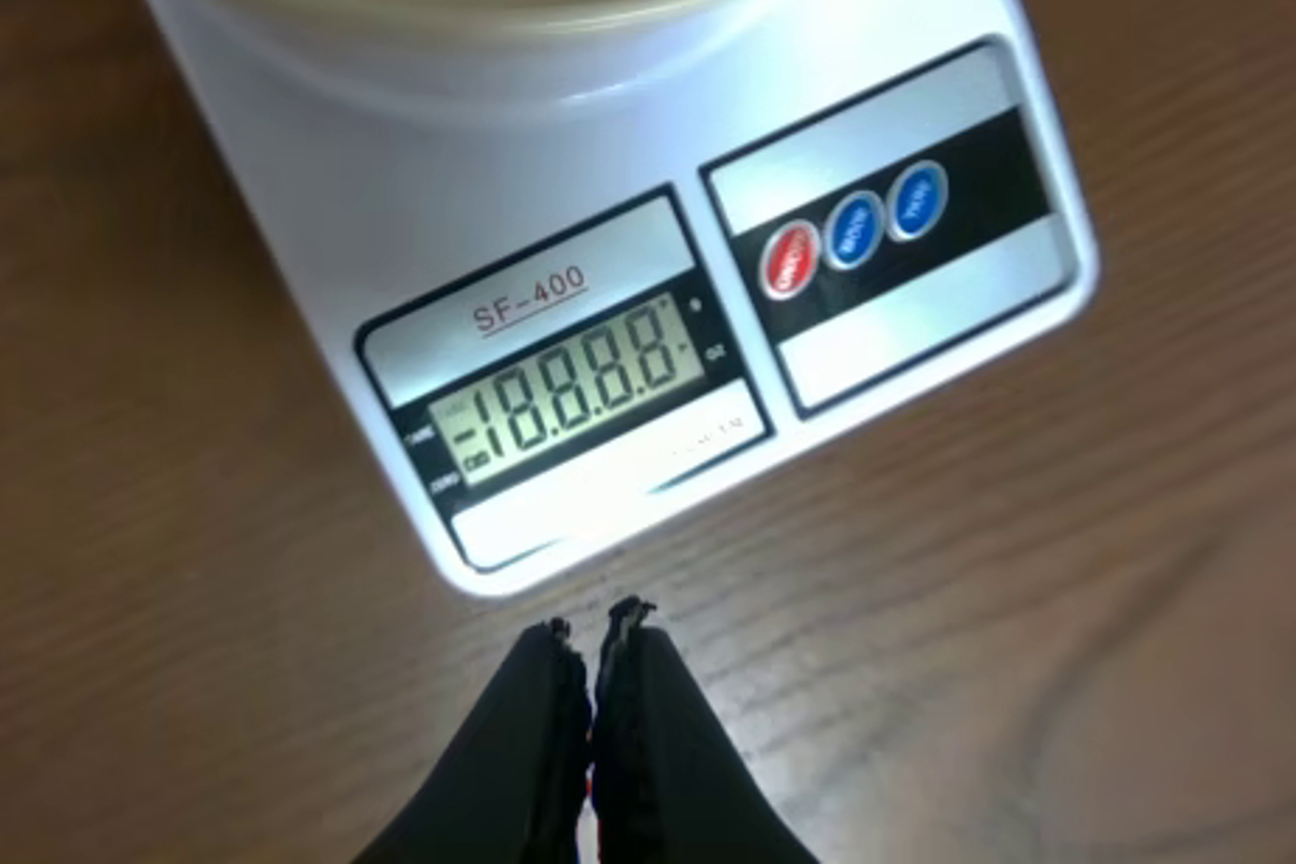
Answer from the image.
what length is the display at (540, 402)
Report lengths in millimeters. around 51 mm
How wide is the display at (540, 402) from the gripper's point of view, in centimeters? around 1.8 cm
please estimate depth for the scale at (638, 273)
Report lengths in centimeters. around 17.7 cm
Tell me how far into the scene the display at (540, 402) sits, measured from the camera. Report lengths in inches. around 7.0 in
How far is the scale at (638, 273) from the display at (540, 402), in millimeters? around 31 mm
